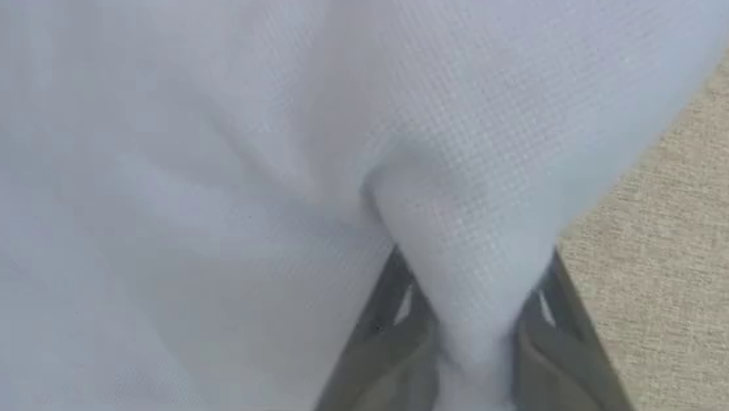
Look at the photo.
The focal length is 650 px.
> Camera distance of the point at <724, 182>? Round it.
The z-distance from the camera to the point at <724, 182> is 21 centimetres.
> Along the viewing direction, how far away is the point at <723, 262>? Round it.
The point at <723, 262> is at a depth of 21 centimetres.
> I want to know how far the point at <0, 354> is from the camera. Round it.
The scene depth at the point at <0, 354> is 18 centimetres.
> Depth estimate for the point at <699, 237>, please. Round it.
The point at <699, 237> sits 21 centimetres from the camera.
